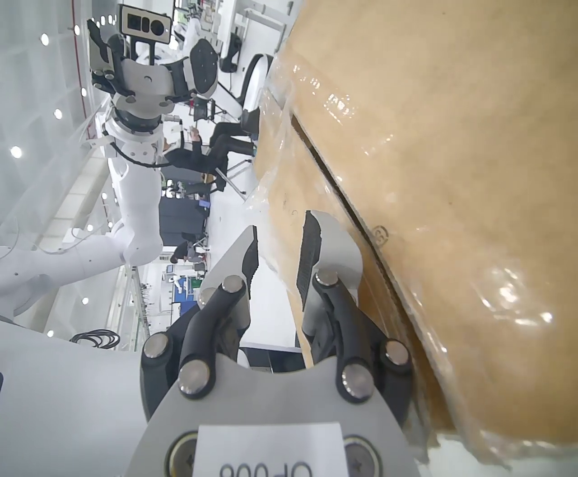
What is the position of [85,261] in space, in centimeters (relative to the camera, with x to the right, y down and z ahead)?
(-44.2, 7.4, 46.4)

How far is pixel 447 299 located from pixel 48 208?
6466mm

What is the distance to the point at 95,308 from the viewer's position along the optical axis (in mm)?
4404

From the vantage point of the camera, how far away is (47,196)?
416.3 cm

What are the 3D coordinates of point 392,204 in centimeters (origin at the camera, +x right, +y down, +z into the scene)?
(4.8, -1.0, 9.2)

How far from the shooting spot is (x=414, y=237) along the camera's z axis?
8.1 centimetres

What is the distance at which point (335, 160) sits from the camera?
0.420 feet

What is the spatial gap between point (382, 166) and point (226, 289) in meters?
0.09

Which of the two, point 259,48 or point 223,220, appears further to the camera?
point 223,220

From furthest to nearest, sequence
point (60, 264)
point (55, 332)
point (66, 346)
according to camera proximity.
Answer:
point (55, 332) > point (60, 264) > point (66, 346)

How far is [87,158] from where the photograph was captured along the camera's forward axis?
17.638 feet

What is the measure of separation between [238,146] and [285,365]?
206.5 centimetres

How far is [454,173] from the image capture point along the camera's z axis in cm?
6.9

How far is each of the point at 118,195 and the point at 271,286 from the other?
5.639ft

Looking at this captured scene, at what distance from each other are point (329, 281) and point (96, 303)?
20.240ft

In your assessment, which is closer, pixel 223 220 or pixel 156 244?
pixel 156 244

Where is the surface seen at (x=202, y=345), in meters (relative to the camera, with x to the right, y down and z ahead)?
(-0.024, 0.036, 0.064)

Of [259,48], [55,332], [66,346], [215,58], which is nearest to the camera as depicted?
[215,58]

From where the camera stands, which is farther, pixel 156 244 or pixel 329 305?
pixel 156 244

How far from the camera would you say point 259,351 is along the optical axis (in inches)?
24.09

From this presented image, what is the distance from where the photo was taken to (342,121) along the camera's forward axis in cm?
12.5

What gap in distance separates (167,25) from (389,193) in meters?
0.38

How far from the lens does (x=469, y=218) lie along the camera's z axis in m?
0.06
